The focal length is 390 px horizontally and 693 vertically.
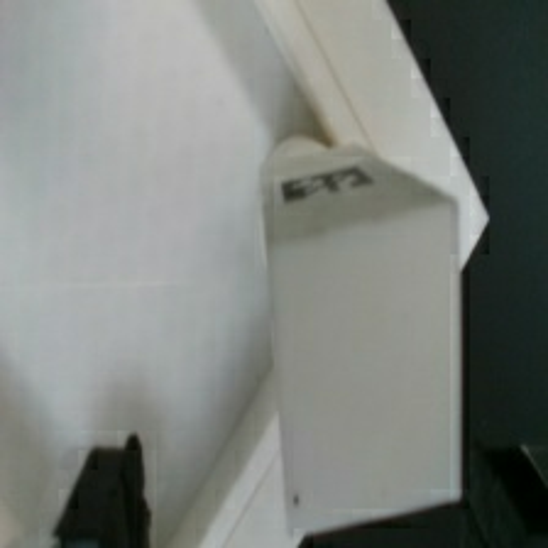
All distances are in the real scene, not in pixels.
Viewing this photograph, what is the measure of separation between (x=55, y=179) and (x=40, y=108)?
0.015 meters

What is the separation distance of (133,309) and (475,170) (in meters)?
0.144

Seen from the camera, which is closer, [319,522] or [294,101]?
[319,522]

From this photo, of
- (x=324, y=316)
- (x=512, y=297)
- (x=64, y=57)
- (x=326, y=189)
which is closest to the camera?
(x=324, y=316)

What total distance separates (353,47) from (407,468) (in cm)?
8.2

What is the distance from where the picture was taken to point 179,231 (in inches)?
5.93

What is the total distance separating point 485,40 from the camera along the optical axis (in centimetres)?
15.6

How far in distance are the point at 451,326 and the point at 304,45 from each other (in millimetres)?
77

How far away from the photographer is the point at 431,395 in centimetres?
6.4

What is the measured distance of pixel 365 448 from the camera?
0.064m

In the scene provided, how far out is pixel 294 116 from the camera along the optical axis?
0.149 metres

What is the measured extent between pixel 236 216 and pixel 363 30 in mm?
61

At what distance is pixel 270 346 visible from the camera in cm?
16.0

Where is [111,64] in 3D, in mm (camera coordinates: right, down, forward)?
(-60, -42, 141)

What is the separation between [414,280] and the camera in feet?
0.200

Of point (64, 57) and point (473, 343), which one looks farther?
point (473, 343)

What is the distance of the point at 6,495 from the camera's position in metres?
0.156

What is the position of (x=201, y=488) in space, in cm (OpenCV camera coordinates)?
(-3.2, 5.2, 16.4)

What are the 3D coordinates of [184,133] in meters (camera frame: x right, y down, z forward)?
(-0.035, -0.029, 0.146)

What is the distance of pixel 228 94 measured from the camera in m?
0.146

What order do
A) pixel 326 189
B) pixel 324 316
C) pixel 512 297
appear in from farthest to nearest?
pixel 512 297 > pixel 326 189 > pixel 324 316

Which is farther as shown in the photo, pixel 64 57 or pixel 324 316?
pixel 64 57

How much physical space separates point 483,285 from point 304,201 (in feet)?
0.412
